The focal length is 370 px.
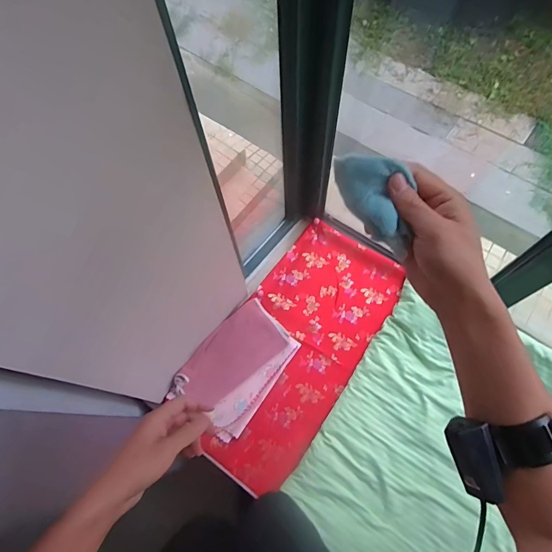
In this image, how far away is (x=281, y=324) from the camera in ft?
3.865

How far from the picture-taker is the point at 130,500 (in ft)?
1.322

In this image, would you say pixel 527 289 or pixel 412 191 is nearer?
pixel 412 191

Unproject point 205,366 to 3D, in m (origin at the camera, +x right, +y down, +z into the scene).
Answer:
(-0.211, 0.271, 1.093)

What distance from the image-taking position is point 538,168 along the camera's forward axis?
7.285 feet

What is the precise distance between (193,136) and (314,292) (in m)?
0.732

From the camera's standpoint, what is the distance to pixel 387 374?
1.066m

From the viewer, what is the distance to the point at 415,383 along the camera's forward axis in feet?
3.410

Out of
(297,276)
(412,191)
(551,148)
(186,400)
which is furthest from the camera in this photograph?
(551,148)

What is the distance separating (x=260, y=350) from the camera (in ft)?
3.668

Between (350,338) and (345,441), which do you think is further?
(350,338)

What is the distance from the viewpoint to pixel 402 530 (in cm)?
90.6

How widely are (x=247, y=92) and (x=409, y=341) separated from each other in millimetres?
1878

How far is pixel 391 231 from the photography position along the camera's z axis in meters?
0.329

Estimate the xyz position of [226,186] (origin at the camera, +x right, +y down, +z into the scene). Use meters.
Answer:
(-0.219, -0.398, 1.669)

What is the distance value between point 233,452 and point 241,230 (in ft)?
2.343

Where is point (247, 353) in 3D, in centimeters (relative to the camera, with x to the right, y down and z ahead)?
(-8.6, 23.8, 111.5)

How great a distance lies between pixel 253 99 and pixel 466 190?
4.721 ft

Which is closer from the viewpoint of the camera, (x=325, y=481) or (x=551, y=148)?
(x=325, y=481)

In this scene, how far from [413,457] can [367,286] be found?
1.721ft

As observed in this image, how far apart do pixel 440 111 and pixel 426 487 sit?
7.817 feet

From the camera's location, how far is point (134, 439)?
41.9 centimetres

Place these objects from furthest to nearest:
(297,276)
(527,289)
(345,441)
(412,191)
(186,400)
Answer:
(297,276)
(345,441)
(527,289)
(186,400)
(412,191)
